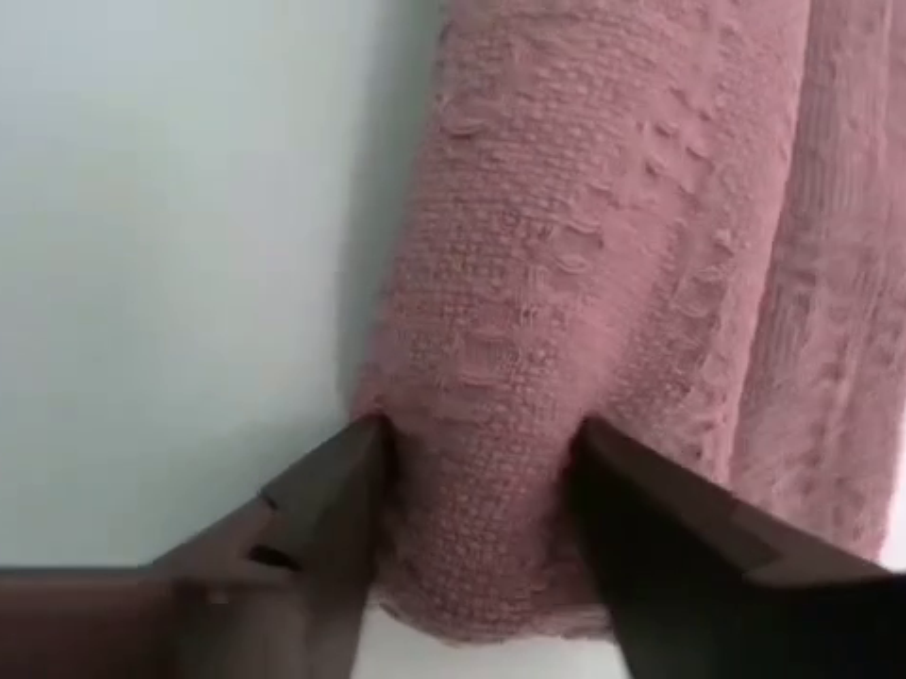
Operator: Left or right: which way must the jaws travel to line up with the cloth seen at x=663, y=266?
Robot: Right
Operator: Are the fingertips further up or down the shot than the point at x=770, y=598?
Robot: Up
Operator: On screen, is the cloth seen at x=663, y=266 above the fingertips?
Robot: Yes
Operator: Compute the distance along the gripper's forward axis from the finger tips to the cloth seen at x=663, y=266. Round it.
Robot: Roughly 0.01 m
